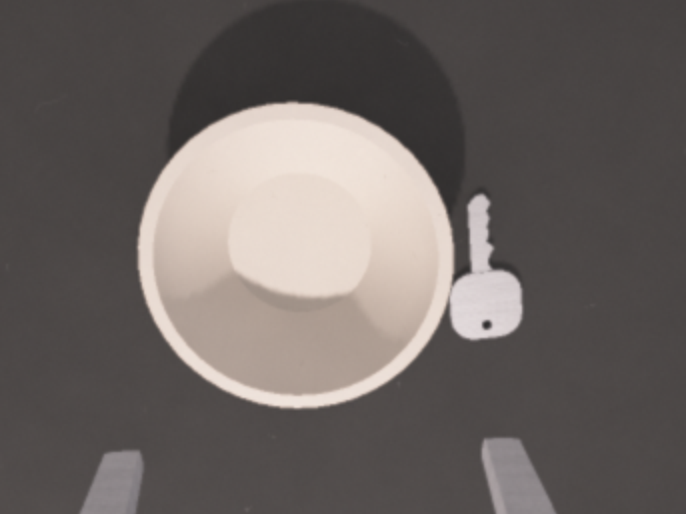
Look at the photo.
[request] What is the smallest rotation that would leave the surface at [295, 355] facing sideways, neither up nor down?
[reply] 37 degrees
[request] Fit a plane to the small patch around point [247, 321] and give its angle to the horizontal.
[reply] 50 degrees
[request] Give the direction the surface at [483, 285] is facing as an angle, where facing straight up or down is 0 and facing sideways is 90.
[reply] 1 degree
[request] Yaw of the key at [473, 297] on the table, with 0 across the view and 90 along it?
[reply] 83 degrees
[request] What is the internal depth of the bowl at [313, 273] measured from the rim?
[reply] 1 in
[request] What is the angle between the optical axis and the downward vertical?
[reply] 16 degrees
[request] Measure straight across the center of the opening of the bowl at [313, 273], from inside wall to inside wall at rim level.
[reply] 4 in
